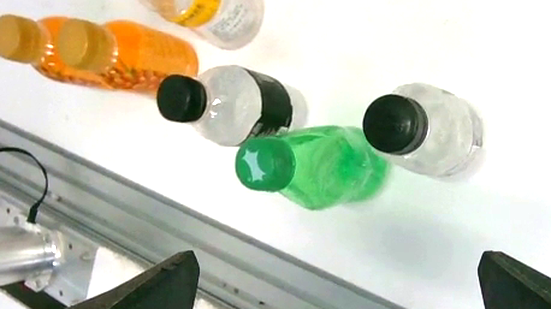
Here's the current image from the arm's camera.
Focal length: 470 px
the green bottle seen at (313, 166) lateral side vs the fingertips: left
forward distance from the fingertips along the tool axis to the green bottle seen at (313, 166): 12 cm
